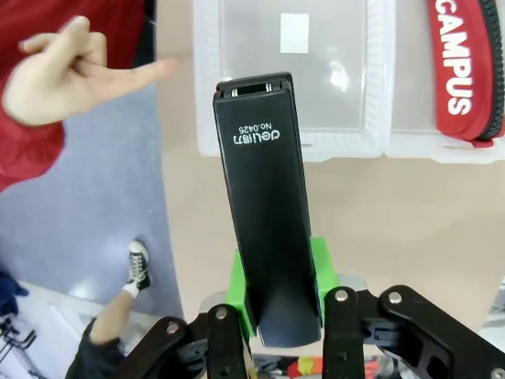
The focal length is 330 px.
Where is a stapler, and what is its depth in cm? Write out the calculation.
Pixel: (266, 210)
Endpoints: (232, 217), (307, 207)
Size in pixels = √((307 - 232)² + (217 - 207)²) = 76 px
Physical size ≈ 2.7 cm
Depth = focal length × physical size / size in pixels = 330 × 2.7 / 76 = 11.7 cm
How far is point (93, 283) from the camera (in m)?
1.75
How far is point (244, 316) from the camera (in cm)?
10.9
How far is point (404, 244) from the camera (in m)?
0.48
